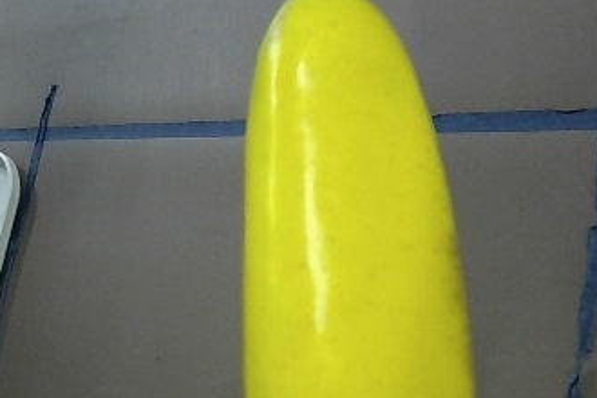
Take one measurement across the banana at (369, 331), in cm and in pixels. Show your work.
Physical span ≈ 3.5 cm
Edges: (245, 336), (469, 328)
Apparent span = √((469 - 245)² + (336 - 328)²) = 224 px
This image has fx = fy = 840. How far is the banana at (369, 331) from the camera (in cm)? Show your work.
Depth = focal length × physical span / apparent span = 840 × 3.5 / 224 = 13.1 cm
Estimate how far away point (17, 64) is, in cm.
64.4
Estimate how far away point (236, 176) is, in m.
0.486
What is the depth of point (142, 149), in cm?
53.8
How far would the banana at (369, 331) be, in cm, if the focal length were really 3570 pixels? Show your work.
Depth = focal length × physical span / apparent span = 3570 × 3.5 / 224 = 55.8 cm
